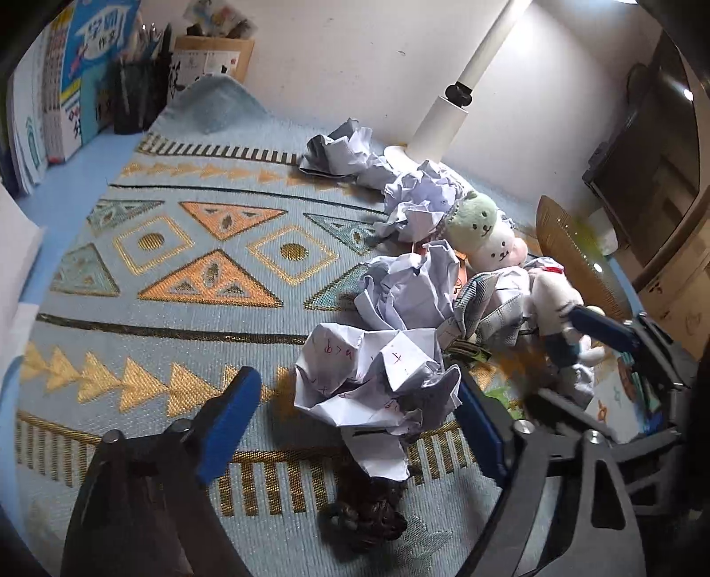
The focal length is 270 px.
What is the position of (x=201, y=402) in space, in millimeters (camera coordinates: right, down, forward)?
(-70, 49, 106)

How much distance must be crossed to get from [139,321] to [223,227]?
0.289 feet

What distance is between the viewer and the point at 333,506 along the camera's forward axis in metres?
0.10

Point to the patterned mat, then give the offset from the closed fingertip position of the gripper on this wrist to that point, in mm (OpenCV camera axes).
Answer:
[187, 249], offset (-105, -65, 19)

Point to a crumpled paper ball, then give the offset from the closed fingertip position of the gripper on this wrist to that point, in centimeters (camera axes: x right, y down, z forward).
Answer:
[377, 377], offset (1.0, -0.3, -2.8)

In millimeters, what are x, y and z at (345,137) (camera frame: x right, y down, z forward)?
(-6, -138, 209)

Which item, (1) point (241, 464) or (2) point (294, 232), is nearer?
(1) point (241, 464)

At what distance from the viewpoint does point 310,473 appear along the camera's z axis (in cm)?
10.5

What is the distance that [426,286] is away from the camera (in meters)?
0.14

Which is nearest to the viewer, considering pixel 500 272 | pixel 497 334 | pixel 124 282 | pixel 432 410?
pixel 432 410

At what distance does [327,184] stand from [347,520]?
0.26 meters

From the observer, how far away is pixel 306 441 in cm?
11.3

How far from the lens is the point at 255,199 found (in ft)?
0.66

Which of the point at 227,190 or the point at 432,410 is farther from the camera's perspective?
the point at 227,190

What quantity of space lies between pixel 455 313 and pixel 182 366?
137mm

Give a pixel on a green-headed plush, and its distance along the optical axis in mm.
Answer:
(477, 222), 183 mm

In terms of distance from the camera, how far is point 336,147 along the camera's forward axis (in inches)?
8.39

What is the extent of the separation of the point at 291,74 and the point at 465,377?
1.251 ft

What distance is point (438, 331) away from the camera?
5.34 inches

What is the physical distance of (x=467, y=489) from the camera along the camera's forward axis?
120 mm
